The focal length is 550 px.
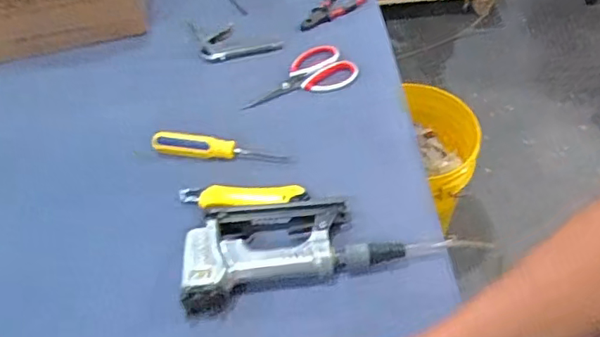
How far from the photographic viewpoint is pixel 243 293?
0.632 meters

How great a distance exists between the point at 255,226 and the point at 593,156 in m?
1.475

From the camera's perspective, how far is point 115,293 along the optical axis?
2.215 feet

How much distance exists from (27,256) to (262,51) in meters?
0.466

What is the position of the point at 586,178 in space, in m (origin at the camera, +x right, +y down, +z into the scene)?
(0.948, 0.033, 1.759)

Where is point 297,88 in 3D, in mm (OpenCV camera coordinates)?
(-3, -125, 852)

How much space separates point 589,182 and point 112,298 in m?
1.606

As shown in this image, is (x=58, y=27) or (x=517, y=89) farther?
(x=517, y=89)

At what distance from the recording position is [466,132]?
1.326m

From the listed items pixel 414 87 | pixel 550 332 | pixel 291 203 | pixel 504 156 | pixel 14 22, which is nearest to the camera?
pixel 550 332

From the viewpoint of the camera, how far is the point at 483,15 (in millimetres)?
2131

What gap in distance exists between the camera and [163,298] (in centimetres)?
65.5

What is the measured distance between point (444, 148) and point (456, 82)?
20.73 inches

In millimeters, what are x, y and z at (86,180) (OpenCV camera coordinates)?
(-298, 16, 779)

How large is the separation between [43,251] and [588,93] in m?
1.789

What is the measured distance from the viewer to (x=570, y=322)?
15.18 inches

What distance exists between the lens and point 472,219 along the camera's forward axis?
5.823 ft

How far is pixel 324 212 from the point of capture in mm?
681

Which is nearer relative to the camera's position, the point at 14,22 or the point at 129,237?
the point at 129,237

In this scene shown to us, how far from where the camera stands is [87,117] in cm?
85.4

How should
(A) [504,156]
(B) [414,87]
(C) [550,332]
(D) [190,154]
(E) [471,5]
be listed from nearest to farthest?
(C) [550,332]
(D) [190,154]
(B) [414,87]
(A) [504,156]
(E) [471,5]

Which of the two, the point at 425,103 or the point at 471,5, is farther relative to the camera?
the point at 471,5

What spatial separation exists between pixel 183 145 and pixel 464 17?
5.560 ft
